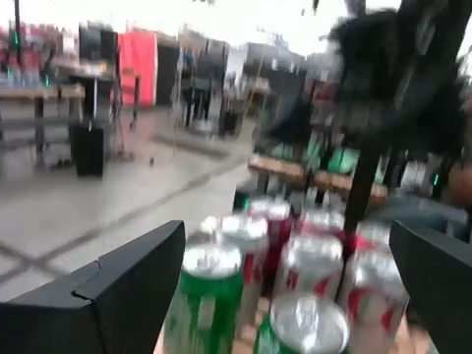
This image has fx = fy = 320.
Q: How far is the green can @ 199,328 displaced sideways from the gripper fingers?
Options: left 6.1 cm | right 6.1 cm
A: left 6.1 cm
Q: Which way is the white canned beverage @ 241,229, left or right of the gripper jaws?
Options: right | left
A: left
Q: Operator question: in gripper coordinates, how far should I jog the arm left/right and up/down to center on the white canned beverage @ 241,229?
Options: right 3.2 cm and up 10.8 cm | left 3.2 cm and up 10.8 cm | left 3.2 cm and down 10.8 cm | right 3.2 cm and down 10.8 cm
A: left 3.2 cm and down 10.8 cm
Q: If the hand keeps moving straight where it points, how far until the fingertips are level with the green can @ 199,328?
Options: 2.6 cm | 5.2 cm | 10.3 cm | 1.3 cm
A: 10.3 cm
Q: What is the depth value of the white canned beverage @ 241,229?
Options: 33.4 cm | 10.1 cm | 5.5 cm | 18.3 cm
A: 33.4 cm
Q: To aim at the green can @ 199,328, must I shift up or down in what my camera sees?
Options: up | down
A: down
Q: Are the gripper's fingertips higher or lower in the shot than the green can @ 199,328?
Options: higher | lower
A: higher
